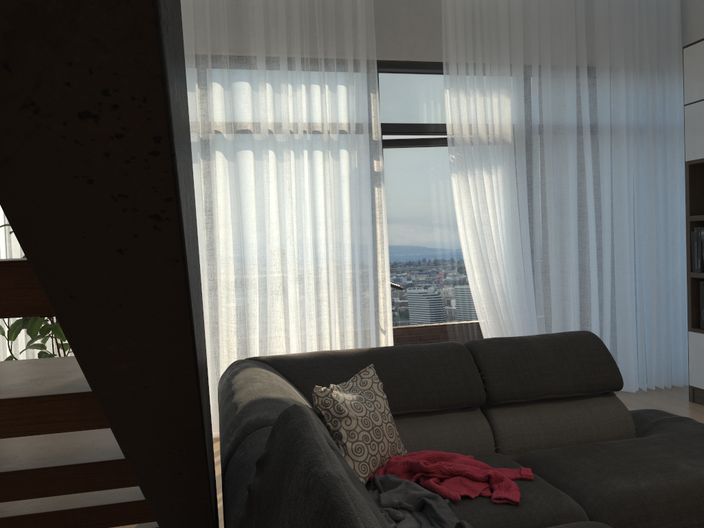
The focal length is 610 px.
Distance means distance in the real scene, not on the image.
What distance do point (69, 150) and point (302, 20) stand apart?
403 centimetres

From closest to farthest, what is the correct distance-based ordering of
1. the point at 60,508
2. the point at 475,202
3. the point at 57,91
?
the point at 57,91 < the point at 60,508 < the point at 475,202

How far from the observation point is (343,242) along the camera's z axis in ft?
13.8

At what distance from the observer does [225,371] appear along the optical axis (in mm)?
2486

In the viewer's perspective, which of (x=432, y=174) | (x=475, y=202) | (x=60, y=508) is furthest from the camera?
(x=432, y=174)

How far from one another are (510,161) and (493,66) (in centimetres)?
67

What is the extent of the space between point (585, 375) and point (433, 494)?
1110mm

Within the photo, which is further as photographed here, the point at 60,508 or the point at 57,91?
the point at 60,508

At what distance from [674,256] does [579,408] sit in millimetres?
2620

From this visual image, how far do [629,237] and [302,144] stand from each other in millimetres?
2512

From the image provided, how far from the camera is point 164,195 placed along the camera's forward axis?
0.36m

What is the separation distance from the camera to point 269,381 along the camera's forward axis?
6.85 feet

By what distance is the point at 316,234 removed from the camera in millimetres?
4121

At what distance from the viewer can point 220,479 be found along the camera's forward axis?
321cm

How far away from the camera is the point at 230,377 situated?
2.29 meters

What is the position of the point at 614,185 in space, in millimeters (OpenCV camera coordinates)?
(1962, -589, 4561)

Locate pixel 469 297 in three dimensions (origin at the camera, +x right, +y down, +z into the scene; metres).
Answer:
(0.90, 0.26, 4.67)

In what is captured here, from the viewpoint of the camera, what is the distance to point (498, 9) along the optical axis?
14.0 feet

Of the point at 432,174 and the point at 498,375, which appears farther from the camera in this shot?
the point at 432,174

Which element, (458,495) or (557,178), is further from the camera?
(557,178)

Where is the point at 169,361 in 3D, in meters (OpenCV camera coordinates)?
(-0.17, 0.09, 0.55)

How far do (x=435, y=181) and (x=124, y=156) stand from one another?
4398 mm

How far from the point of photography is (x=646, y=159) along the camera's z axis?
4591 mm
